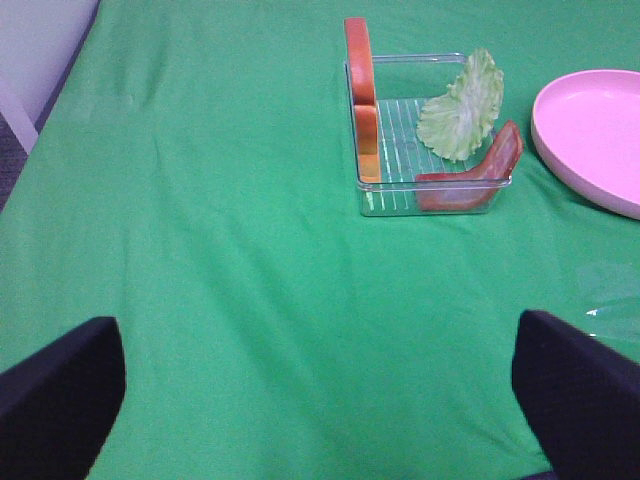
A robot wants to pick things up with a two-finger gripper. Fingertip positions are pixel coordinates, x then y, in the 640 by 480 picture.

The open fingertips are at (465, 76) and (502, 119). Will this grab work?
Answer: No

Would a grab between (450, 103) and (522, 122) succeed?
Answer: Yes

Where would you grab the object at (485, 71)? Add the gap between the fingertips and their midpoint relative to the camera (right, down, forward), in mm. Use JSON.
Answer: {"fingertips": [[451, 82], [517, 111]], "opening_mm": 72, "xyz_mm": [164, -120, 493]}

